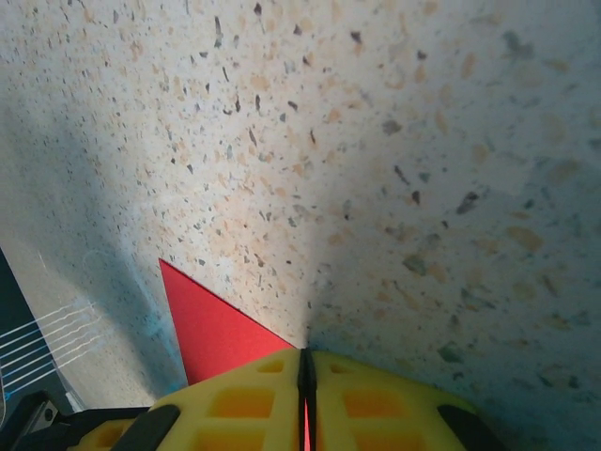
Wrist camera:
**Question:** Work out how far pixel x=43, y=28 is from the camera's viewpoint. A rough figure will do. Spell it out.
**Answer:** Thirteen centimetres.

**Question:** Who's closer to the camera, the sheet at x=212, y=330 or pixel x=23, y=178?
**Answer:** The sheet at x=212, y=330.

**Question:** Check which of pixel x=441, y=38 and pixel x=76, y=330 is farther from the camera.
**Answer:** Pixel x=76, y=330.

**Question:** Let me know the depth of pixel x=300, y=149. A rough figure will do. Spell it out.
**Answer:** Seven centimetres.

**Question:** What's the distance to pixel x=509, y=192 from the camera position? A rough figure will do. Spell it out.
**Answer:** Five centimetres.

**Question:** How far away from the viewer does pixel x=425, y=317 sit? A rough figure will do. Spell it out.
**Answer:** Six centimetres.

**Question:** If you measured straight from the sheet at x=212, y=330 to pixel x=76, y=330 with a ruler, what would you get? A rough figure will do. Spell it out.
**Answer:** Thirty centimetres.

